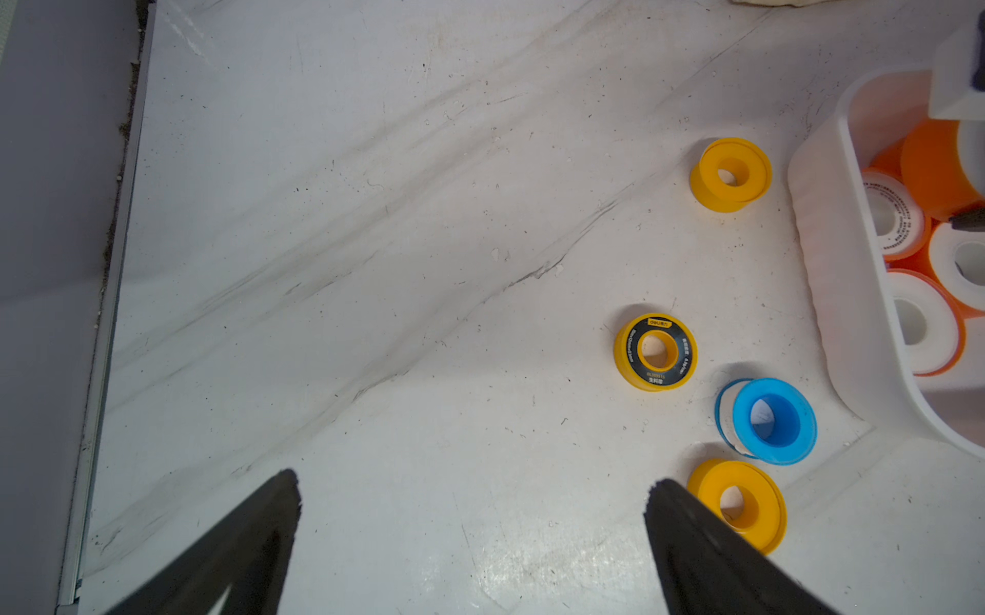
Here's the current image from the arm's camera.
Q1. Would the black-yellow spool at (655, 351) survive a crop that discards everything to the right of the gripper?
A1. No.

Q2. Would a gripper entering from the right border of the photo reach the black-yellow spool at (655, 351) sooner than one entering from the left border?
A2. Yes.

Q3. Would you agree or disagree with calling it a mistake to say the blue-white spool at (771, 421) is left of the gripper from the camera's view?
A3. Agree.

